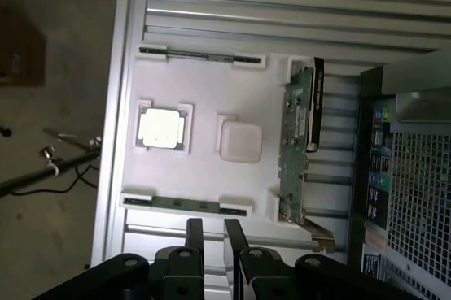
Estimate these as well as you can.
If we moved the upright green expansion card at pixel (300,145) instead of the camera, which way sideways would it need to go to be horizontally centred in the photo?
A: left B: right
=> A
Is the white square block at pixel (239,141) thinner than 2.5 in in width?
A: No B: Yes
=> B
Keeping the upright green expansion card at pixel (300,145) where it is, which way must the processor chip at pixel (160,128) be moved to reach it, right or left?
A: right B: left
=> A
